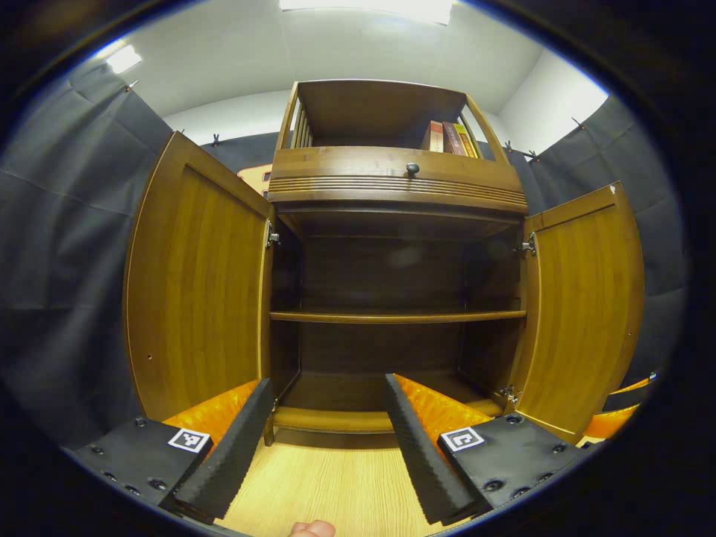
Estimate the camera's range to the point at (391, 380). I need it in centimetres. 14.8
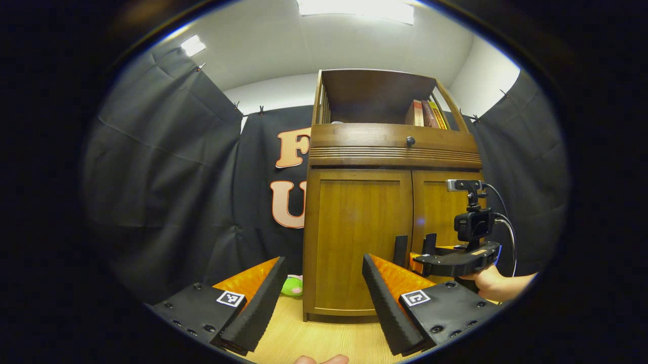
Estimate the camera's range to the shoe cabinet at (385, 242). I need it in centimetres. 36.0
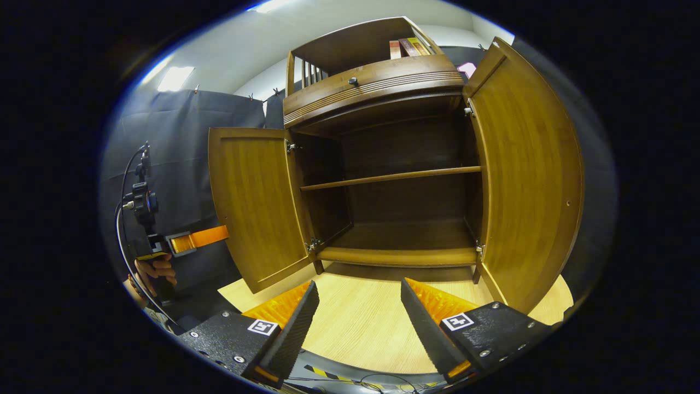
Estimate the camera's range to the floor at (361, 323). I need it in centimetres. 35.9
